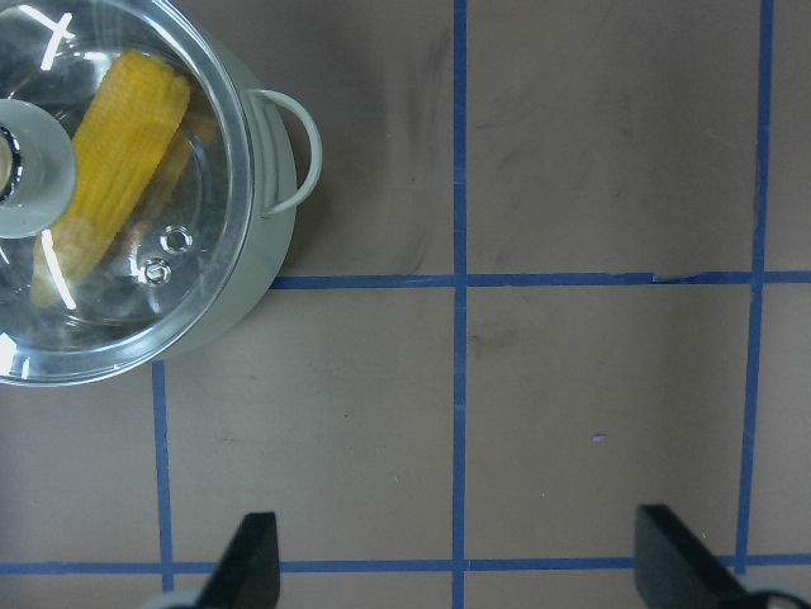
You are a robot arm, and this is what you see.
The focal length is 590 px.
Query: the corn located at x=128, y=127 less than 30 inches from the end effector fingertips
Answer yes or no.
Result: yes
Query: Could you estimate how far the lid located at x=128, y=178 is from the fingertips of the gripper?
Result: 0.322 metres
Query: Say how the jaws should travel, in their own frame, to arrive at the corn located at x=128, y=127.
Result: 0.187 metres left / 0.149 metres up / 0.219 metres forward
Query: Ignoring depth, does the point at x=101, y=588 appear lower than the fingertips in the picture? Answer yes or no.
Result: yes
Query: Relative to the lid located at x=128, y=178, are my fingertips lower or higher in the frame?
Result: lower
